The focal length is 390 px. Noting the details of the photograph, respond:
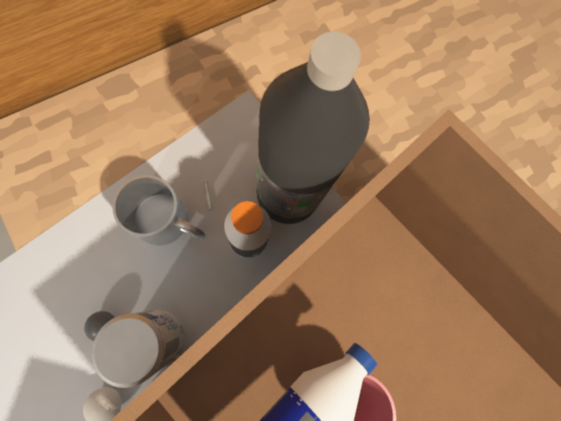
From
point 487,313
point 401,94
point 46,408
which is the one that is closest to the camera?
point 46,408

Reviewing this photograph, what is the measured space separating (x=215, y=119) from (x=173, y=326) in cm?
28.4

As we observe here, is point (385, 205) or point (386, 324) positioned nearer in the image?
point (386, 324)

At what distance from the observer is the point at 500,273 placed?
421 mm

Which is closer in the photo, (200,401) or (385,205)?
(200,401)

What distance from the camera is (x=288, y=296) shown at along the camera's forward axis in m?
0.497

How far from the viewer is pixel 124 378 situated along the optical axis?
1.160 feet

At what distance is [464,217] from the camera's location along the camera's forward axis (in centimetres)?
40.2

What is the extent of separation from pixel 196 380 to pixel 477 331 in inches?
14.34

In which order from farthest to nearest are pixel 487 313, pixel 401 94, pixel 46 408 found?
pixel 401 94
pixel 487 313
pixel 46 408

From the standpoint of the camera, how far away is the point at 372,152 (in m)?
0.553

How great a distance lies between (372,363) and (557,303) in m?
0.191

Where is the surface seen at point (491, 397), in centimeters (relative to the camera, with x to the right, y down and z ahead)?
(26.7, 23.7, 48.7)

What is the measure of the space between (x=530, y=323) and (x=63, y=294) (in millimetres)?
561

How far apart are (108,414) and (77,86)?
428mm

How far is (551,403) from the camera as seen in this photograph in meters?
0.490

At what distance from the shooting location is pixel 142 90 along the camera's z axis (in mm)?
549

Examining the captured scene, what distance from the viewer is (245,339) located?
0.481 m

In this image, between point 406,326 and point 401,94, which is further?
point 401,94

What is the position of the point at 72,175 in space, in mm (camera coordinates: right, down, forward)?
(-279, -46, 515)

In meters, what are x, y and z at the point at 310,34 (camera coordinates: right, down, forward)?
(0.046, -0.269, 0.589)

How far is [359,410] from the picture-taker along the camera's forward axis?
0.465 metres

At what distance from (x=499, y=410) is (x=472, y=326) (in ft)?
0.339
